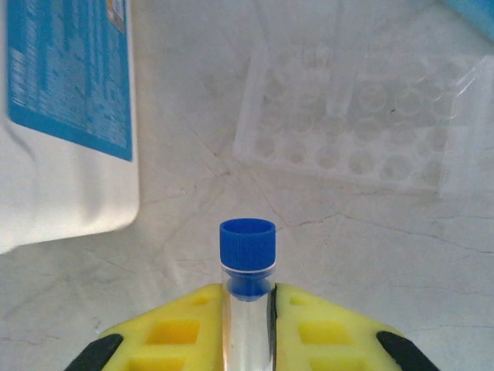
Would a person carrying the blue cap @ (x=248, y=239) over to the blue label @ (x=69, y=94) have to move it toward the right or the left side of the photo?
left
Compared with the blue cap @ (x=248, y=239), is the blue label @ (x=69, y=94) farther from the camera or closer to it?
farther
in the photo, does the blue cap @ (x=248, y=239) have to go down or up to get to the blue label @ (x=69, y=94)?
up
